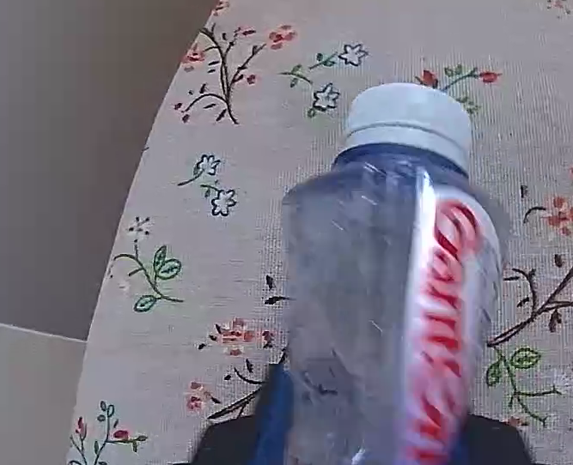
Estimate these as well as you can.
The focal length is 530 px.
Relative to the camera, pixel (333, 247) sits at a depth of 0.113m.
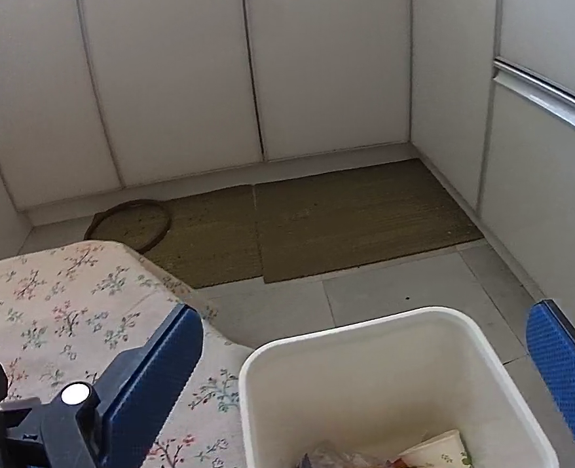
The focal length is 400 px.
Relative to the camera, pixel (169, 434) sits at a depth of 0.308m.
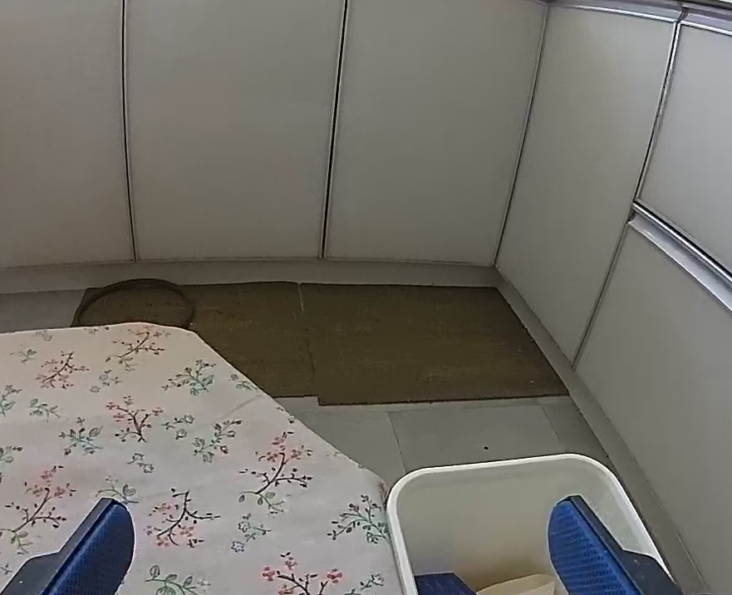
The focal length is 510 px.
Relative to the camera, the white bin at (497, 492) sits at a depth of 0.433m.
